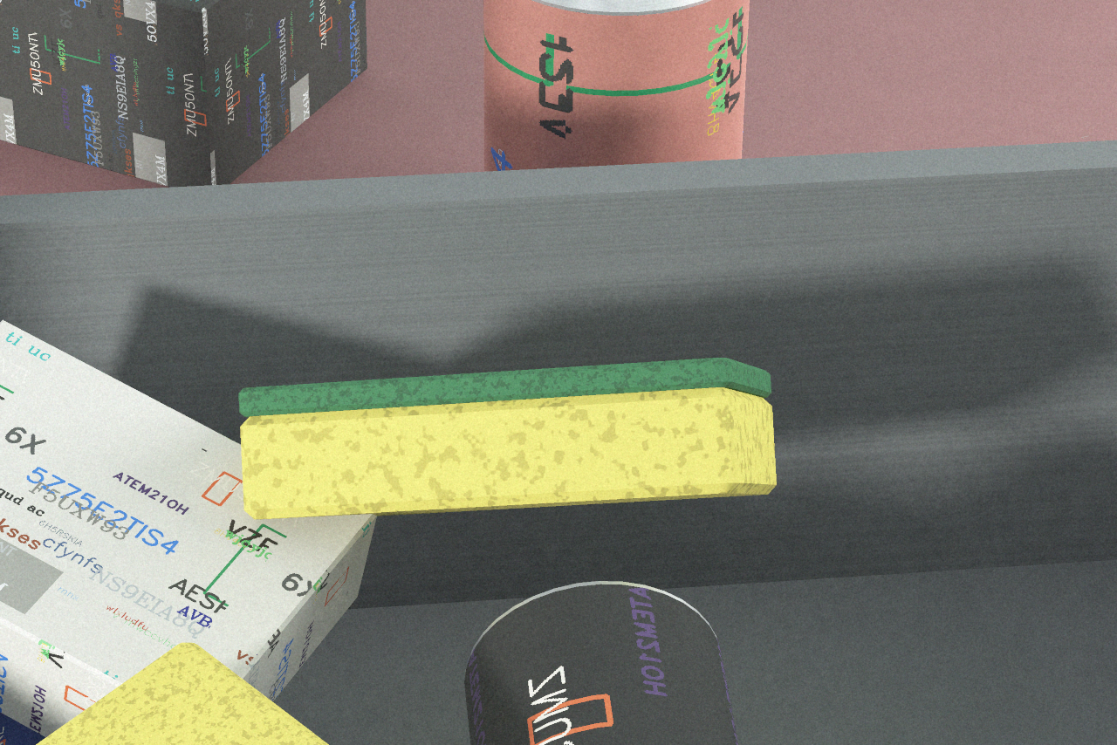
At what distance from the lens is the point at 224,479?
2.204 ft

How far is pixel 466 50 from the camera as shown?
1053mm

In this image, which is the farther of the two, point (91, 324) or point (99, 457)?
point (91, 324)

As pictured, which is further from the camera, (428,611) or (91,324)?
(428,611)

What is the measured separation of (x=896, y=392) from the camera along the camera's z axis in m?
0.778

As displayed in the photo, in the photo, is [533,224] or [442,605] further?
[442,605]

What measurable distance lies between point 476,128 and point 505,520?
251 mm

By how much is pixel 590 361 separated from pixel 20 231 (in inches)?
5.49

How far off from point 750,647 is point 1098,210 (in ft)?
0.449

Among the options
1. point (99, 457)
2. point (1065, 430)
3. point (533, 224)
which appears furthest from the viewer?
point (1065, 430)

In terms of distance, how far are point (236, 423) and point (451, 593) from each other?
7.6cm

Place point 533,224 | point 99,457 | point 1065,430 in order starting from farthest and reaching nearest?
point 1065,430
point 533,224
point 99,457

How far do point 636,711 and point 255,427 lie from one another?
108 mm

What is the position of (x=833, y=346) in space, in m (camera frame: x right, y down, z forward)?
(0.067, -0.006, 0.768)

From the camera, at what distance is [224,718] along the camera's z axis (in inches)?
23.23

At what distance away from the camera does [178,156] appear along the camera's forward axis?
966mm

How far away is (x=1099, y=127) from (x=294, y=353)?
1.185 ft

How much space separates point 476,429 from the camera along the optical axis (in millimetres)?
649

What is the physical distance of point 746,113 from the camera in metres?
1.018

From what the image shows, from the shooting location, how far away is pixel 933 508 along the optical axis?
79.9cm

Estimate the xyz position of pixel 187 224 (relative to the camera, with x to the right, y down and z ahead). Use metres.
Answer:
(-0.085, -0.034, 0.727)

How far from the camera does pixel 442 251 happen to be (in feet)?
2.427

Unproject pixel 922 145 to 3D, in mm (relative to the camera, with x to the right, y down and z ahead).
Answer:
(115, -72, 1003)
